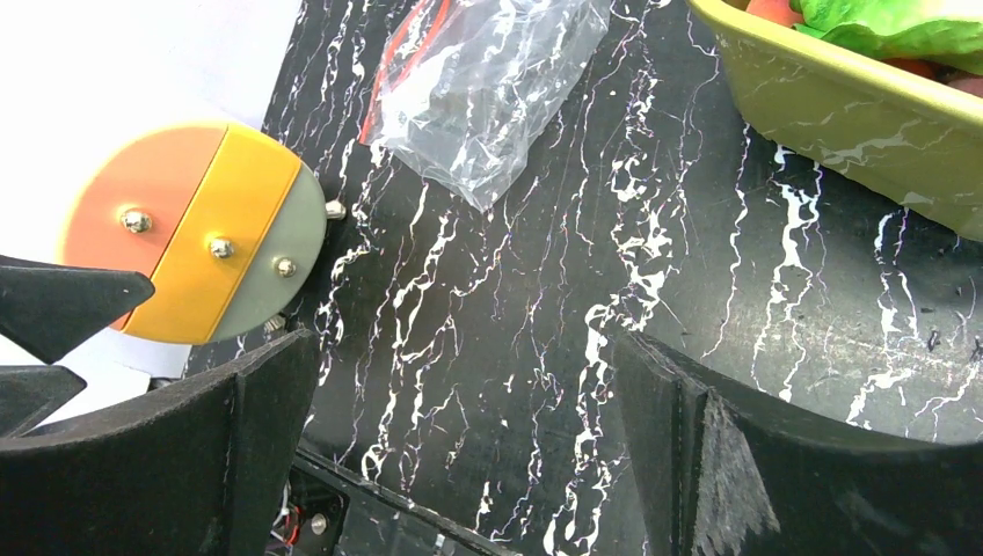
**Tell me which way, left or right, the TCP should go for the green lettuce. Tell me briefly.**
Hmm, right.

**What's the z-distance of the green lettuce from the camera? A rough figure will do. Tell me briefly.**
The camera is 21 cm from the green lettuce.

